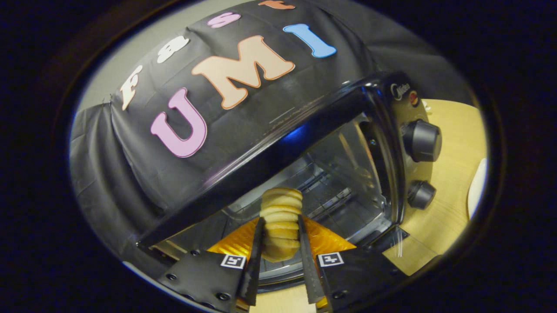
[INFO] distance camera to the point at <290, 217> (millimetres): 127
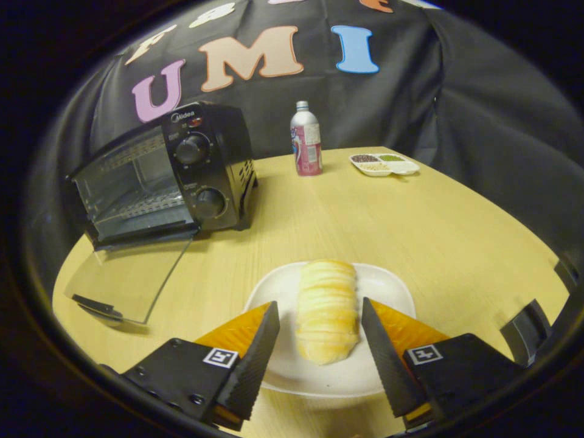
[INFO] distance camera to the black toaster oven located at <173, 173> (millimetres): 210
